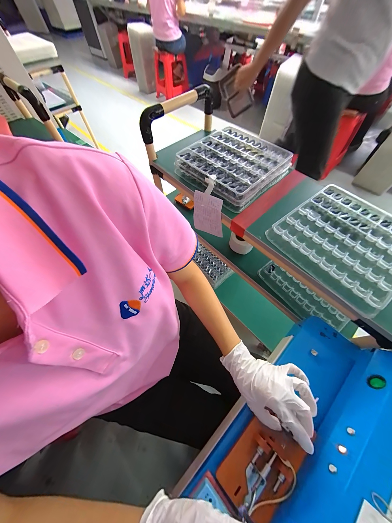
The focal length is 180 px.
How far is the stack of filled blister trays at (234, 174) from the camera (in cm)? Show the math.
Edges: (175, 171), (291, 155)
Physical size ≈ 35.5 cm
Size in the image = sqrt((291 - 175)^2 + (171 - 155)^2) = 117 px
Depth = focal length * physical size / size in the image = 180 * 35.5 / 117 = 54.6 cm
